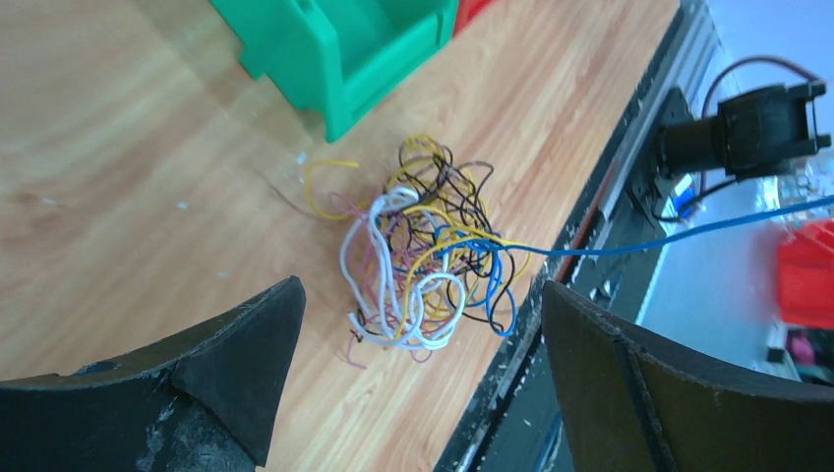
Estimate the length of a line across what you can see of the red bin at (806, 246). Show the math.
Physical span ≈ 17.8 cm
Opposite edges: (805, 225), (805, 325)
Span in the image = 325 − 225 = 100 px
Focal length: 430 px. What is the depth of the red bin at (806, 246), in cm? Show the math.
Depth = focal length × physical span ÷ span in the image = 430 × 17.8 ÷ 100 = 76.5 cm
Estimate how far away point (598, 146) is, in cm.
44.9
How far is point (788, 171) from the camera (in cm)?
41.6
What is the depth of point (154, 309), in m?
0.205
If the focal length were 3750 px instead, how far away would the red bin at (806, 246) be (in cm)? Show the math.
Depth = focal length × physical span ÷ span in the image = 3750 × 17.8 ÷ 100 = 667.5 cm
